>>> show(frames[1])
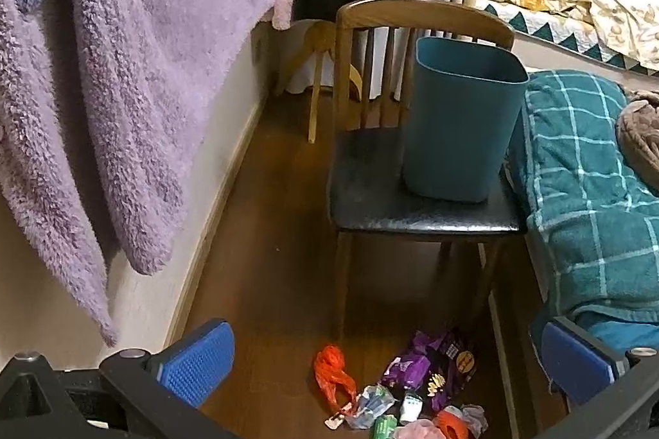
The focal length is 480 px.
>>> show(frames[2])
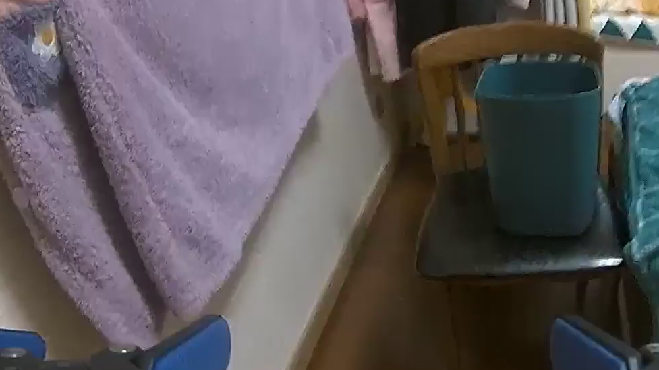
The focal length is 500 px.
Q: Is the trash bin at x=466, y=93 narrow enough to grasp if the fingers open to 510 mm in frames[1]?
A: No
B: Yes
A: B
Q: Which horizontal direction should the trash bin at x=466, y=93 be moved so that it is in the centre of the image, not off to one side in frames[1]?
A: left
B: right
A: A
